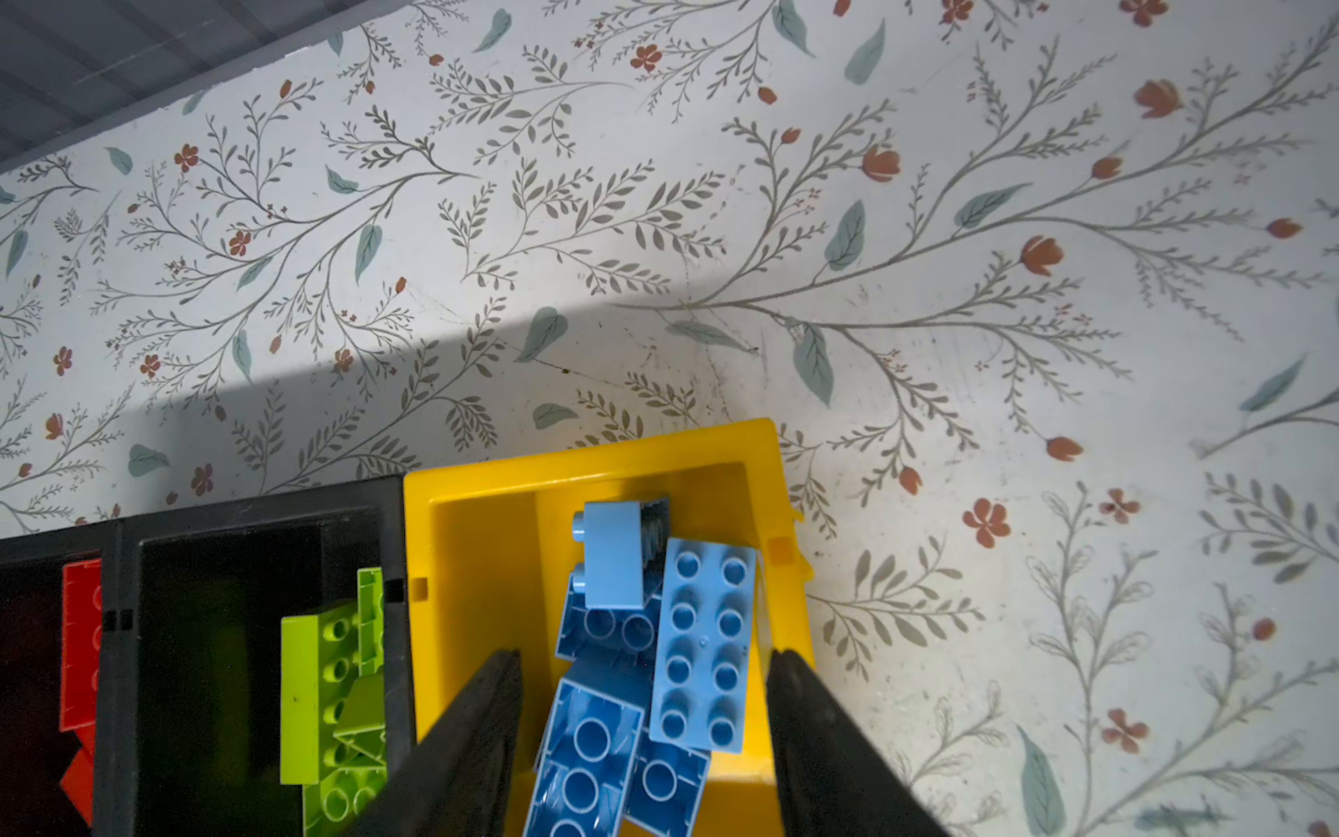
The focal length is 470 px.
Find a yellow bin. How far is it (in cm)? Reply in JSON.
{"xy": [495, 553], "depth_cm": 18.2}
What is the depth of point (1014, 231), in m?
0.200
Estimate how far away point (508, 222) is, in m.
0.250
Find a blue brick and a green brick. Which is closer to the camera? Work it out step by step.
Blue brick: pixel (708, 570), depth ≈ 16.6 cm
Green brick: pixel (318, 637), depth ≈ 20.3 cm
Comparison: 16.6 < 20.3
Answer: blue brick
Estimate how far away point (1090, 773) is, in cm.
17.3
